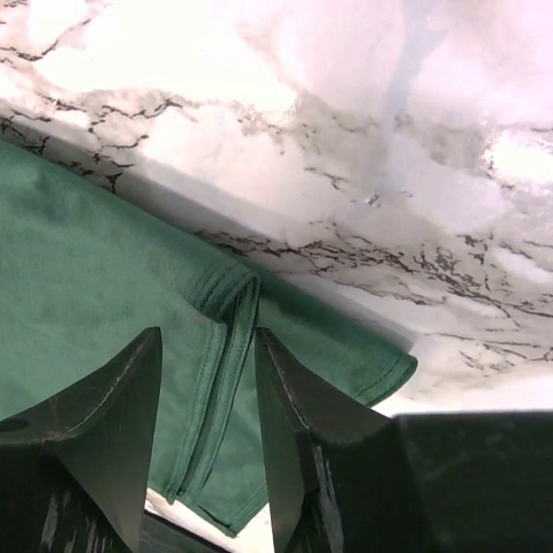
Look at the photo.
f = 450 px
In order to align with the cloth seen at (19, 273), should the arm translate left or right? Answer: left
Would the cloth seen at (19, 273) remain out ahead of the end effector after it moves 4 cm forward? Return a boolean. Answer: True
